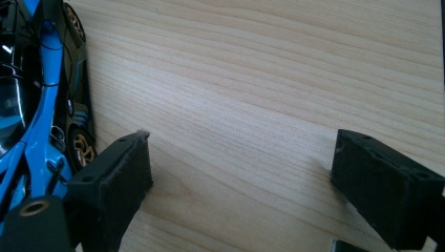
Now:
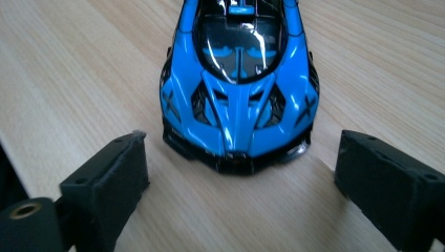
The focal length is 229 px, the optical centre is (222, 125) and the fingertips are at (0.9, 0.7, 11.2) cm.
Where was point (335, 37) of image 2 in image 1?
[138, 56]
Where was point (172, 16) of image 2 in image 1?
out of view
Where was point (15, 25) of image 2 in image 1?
out of view
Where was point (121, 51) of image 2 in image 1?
out of view
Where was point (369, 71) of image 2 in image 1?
[173, 83]
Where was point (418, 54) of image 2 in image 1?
[218, 50]
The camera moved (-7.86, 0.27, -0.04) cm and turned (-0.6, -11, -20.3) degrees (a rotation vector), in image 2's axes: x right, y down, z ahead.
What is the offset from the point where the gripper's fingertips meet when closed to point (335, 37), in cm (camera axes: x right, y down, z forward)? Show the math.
Same point in image 1: (138, 56)
Lens distortion: small
Without the rotation = (138, 56) rotated by (0.6, 11, 20.3) degrees = (212, 40)
Shift in x = 212 − 335 = -123 px
Pixels from centre = 212 − 222 = -10 px
Depth = (focal length × move right − pixels from centre × move ahead) ÷ shift = (229 × (-7.86) − (-10) × (-0.04)) ÷ (-123) = (-1799.94 − 0.4) ÷ (-123) = -1800.34 ÷ (-123) = 14.6 cm
Right of the camera = (x − centre x) × depth ÷ focal length = (335 − 222) × 14.6 ÷ 229 = 7.2 cm
Down from the camera = (y − centre y) × depth ÷ focal length = (37 − 125) × 14.6 ÷ 229 = -5.6 cm
Offset = (right, down, depth) − fingertips = (7.2, -5.6, 14.6) − (0.9, 0.7, 11.2) = (6.3, -6.3, 3.4) cm
Between the fingers? no
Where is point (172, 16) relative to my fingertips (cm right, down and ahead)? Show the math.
Same point in image 1: out of view, so can't triangulate
Depth ≈ 15.3 cm
Right of the camera = (x − centre x) × depth ÷ focal length = (172 − 222) × 15.3 ÷ 229 = -3.3 cm
Down from the camera = (y − centre y) × depth ÷ focal length = (16 − 125) × 15.3 ÷ 229 = -7.3 cm
Offset = (right, down, depth) − fingertips = (-3.3, -7.3, 15.3) − (0.9, 0.7, 11.2) = (-4.2, -8.0, 4.1) cm
Between the fingers? no
